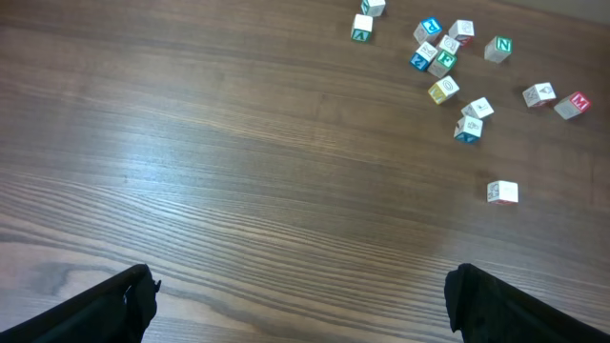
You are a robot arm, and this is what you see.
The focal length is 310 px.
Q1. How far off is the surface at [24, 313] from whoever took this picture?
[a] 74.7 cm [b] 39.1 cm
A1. b

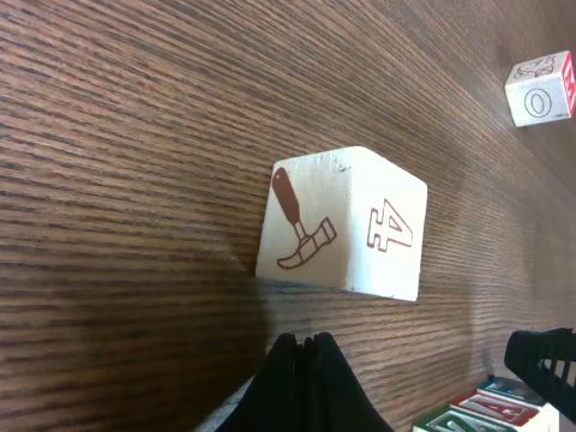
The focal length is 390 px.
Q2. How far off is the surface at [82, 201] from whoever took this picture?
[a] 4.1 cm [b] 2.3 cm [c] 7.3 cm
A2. c

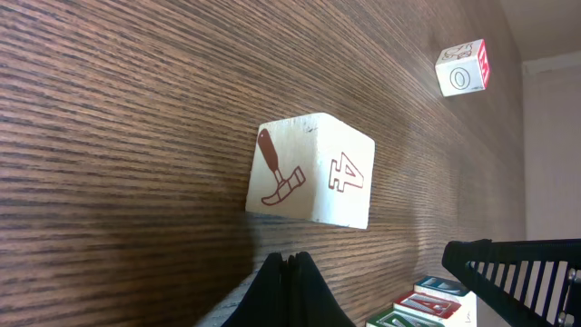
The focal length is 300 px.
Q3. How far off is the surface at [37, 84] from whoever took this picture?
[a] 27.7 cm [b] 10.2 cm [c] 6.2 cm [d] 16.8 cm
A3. c

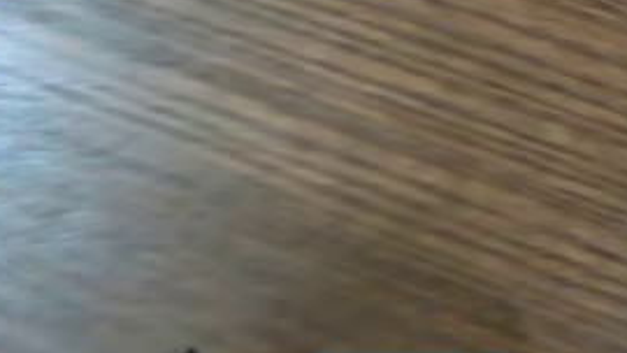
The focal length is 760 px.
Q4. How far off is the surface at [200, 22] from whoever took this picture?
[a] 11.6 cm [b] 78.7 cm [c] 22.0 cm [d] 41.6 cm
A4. a

